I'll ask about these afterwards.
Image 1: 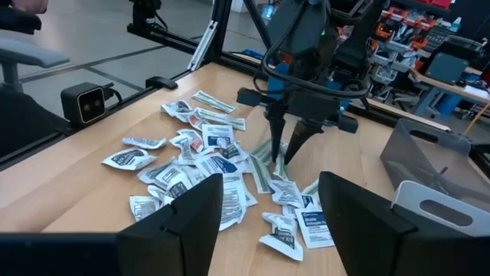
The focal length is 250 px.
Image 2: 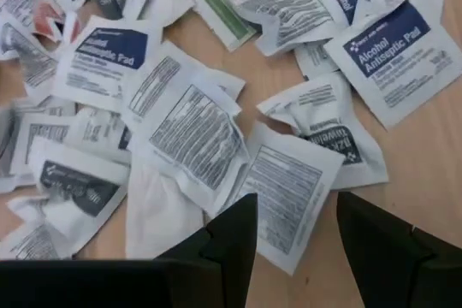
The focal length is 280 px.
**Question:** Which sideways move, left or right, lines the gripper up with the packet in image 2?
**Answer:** Right.

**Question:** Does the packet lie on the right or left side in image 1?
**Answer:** Left.

